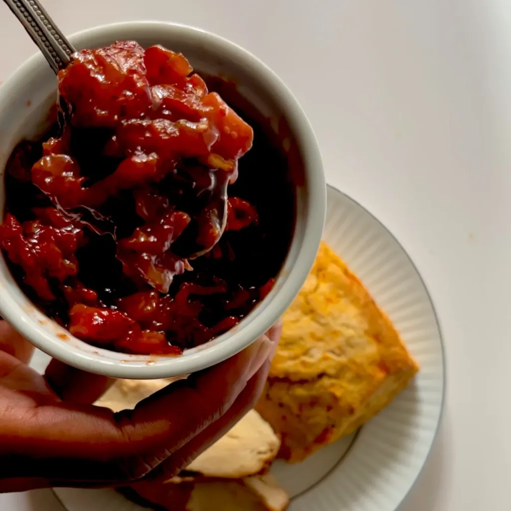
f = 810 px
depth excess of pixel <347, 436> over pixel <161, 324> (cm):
9
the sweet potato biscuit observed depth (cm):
32
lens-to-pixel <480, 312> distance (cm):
34
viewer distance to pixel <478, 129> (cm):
36
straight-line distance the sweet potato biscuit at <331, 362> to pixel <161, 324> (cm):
11
